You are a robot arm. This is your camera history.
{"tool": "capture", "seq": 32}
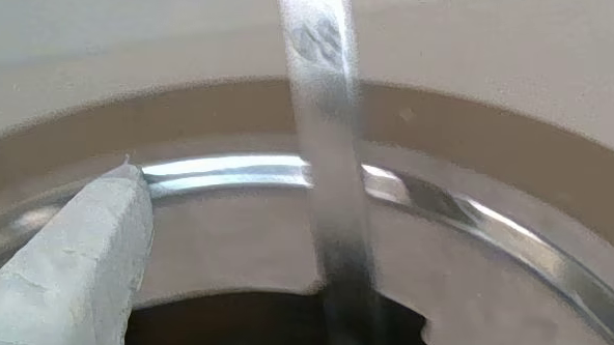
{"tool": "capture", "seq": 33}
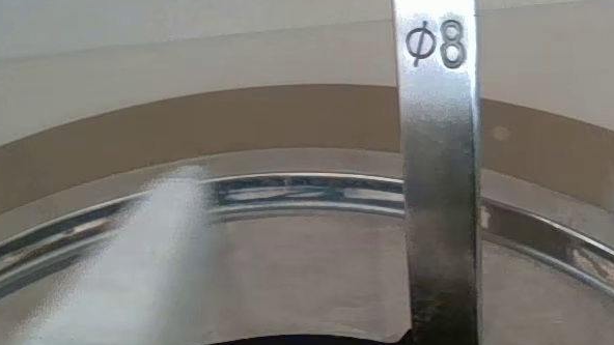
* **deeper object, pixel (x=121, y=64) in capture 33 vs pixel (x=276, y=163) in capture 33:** pixel (x=121, y=64) in capture 33
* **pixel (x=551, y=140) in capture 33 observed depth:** 0.202 metres
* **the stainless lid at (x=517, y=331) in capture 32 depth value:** 0.170 metres
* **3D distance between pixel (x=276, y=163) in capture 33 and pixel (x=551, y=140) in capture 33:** 0.084 metres
